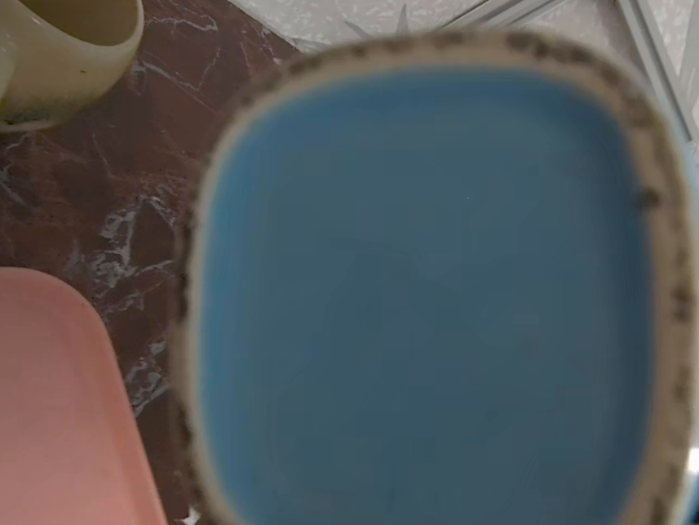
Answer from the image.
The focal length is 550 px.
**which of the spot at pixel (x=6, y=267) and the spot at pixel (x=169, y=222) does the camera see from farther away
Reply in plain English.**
Of the spot at pixel (x=6, y=267) and the spot at pixel (x=169, y=222), the one farther from the camera is the spot at pixel (x=169, y=222).

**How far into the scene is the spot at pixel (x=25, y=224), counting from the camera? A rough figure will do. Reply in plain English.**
The camera sees the spot at pixel (x=25, y=224) at a depth of 316 millimetres.

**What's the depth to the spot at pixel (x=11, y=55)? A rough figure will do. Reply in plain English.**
As far as I can tell, the spot at pixel (x=11, y=55) is 248 millimetres from the camera.

